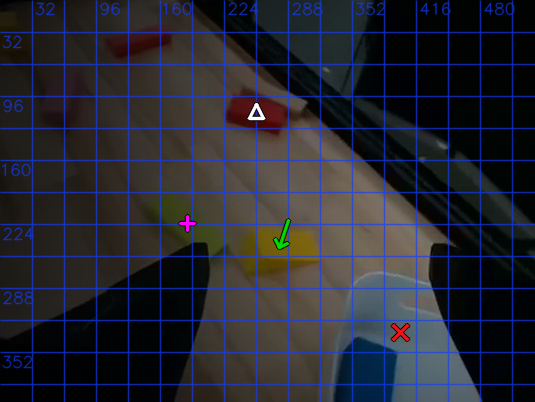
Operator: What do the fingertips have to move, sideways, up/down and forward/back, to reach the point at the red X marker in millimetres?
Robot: right: 75 mm / down: 141 mm / forward: 133 mm
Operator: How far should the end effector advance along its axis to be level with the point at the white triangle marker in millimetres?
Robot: roughly 320 mm
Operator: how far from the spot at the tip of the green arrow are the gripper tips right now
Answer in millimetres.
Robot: roughly 201 mm
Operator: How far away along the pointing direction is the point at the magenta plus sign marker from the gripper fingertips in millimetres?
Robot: roughly 185 mm
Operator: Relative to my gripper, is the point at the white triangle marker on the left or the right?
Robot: left
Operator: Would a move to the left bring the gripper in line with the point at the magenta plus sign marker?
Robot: yes
